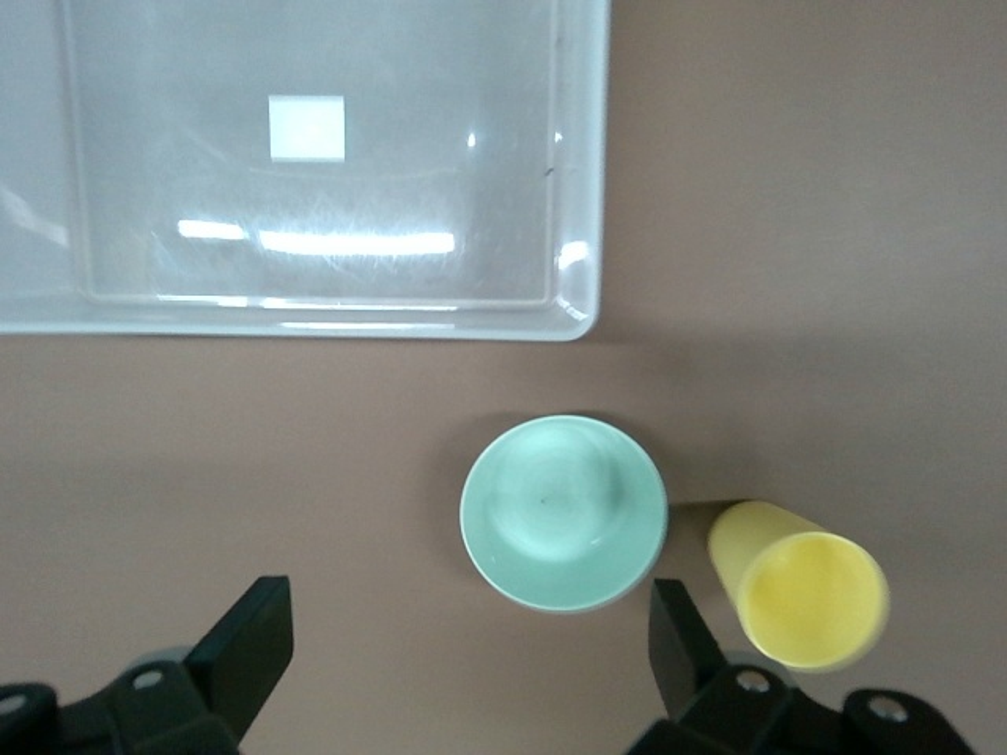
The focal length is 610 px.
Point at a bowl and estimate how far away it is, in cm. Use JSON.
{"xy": [560, 513], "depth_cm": 39.8}
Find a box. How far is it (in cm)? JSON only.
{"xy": [582, 191], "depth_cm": 30.5}
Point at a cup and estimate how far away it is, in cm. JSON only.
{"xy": [800, 587], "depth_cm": 37.1}
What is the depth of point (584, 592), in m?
0.368
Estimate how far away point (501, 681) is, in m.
0.416
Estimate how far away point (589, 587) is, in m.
0.369
